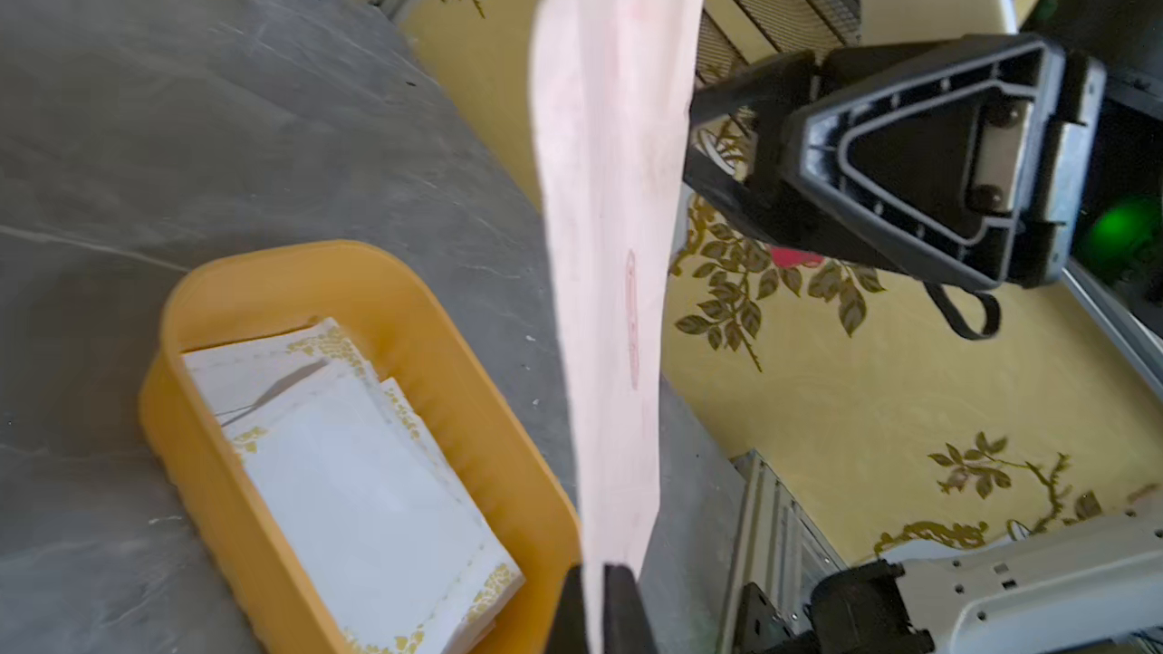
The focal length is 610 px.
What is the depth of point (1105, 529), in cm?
38.7
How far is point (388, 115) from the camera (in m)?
0.611
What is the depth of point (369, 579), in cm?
29.8
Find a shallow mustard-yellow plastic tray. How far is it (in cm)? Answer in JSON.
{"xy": [260, 293], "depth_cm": 32.5}
